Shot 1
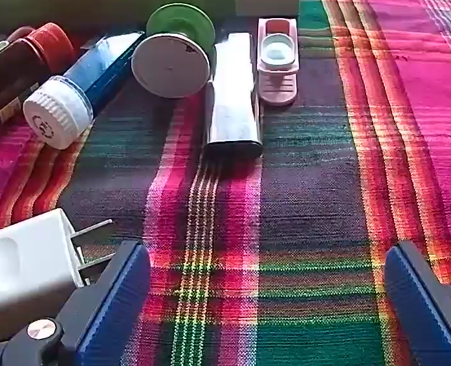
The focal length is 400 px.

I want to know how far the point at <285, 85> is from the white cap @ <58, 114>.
9.7 cm
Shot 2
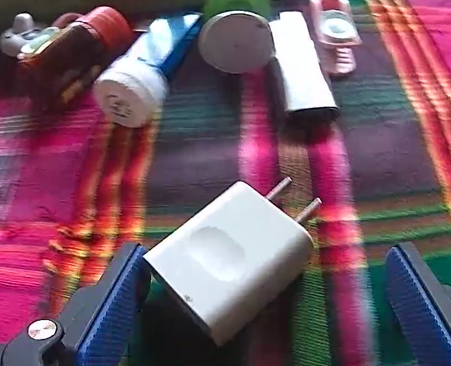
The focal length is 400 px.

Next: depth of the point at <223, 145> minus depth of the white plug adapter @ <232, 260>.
4.9 cm
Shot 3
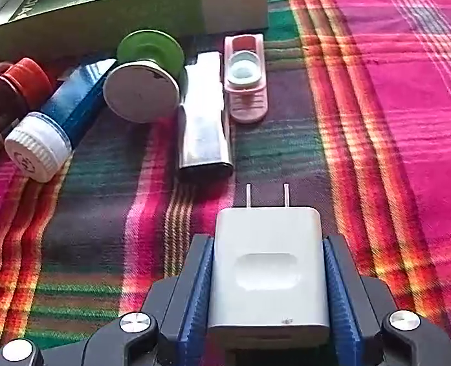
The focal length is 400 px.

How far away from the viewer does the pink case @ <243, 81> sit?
15.9 cm
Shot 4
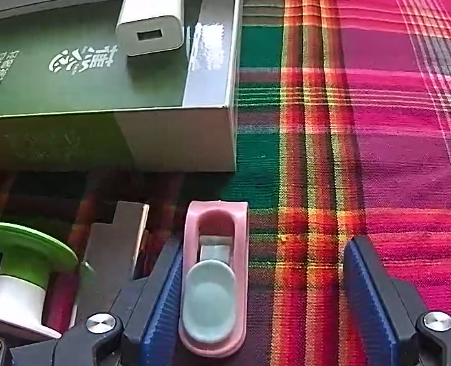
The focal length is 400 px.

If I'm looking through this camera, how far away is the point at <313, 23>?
19.8 cm
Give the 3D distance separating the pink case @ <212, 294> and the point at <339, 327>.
4.0 cm
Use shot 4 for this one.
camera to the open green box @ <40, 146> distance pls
14.2 cm
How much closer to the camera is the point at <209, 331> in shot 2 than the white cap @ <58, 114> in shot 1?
4.2 cm
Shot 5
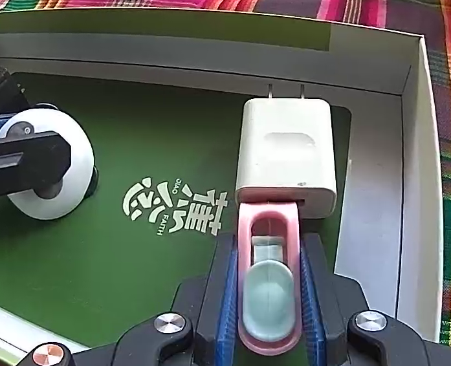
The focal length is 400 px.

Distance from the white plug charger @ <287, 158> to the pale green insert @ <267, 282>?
4.2 cm
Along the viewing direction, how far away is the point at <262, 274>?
10.7 cm
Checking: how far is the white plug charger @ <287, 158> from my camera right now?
12.8 cm
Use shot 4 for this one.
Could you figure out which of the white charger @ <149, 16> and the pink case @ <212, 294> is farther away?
the white charger
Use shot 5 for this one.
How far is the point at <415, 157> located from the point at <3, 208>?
16.7 cm
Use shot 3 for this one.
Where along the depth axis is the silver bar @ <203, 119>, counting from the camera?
16.5 cm
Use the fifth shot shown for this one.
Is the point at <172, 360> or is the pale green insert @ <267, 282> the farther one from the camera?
the pale green insert @ <267, 282>
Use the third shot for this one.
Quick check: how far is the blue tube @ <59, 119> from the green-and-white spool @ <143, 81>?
4.6 cm
